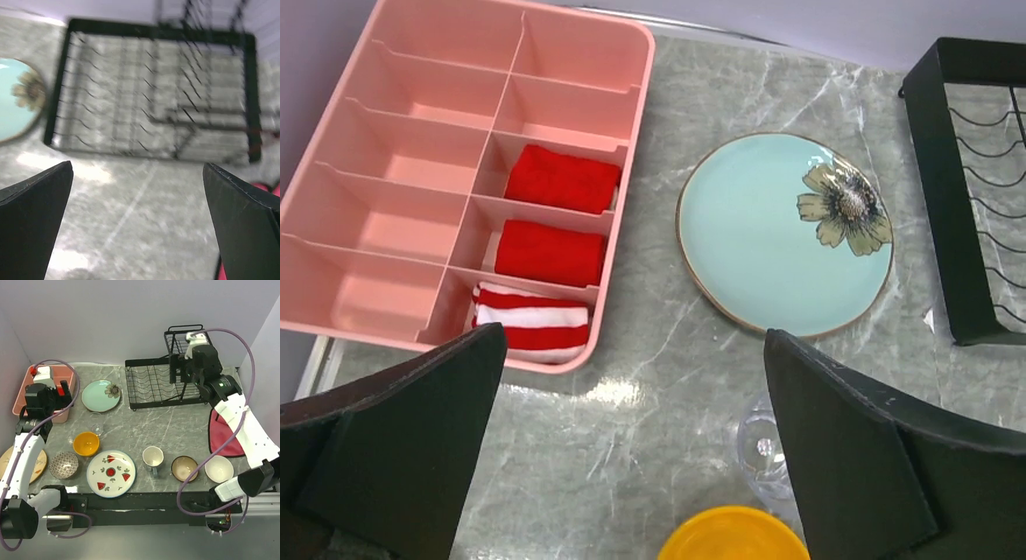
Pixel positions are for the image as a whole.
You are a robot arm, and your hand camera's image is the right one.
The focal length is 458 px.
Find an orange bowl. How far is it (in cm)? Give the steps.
Location: (729, 535)
Edge pixels: (673, 532), (794, 532)
Span in the image = 794 - 673 = 121 px
Real span ≈ 8.0 cm
Depth = focal length * real span / span in the image = 458 * 8.0 / 121 = 30.3 cm
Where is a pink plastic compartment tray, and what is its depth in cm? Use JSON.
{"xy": [350, 210], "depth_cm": 37.5}
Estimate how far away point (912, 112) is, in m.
0.454
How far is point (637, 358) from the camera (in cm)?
38.5
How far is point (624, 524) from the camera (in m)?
0.344
